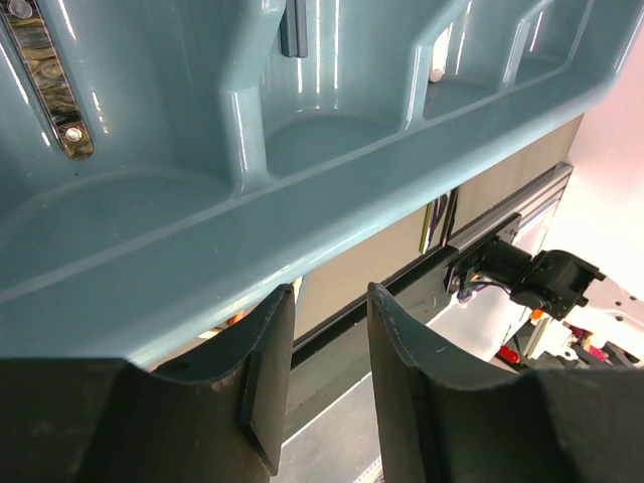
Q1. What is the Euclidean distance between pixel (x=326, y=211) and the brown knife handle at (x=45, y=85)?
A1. About 12 centimeters.

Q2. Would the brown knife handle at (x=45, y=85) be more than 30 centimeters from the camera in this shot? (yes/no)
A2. No.

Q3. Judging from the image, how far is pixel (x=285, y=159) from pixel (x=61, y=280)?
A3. About 12 centimeters.

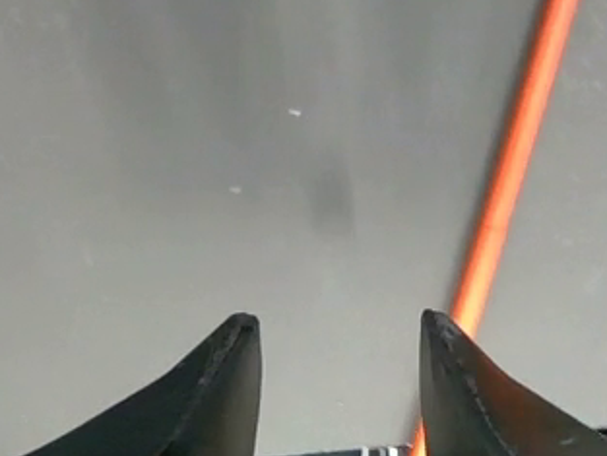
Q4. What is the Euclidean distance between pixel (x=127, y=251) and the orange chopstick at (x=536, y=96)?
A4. About 10 centimeters.

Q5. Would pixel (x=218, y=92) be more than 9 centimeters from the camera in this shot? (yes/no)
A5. Yes.

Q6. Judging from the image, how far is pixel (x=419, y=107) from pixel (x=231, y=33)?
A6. About 4 centimeters.

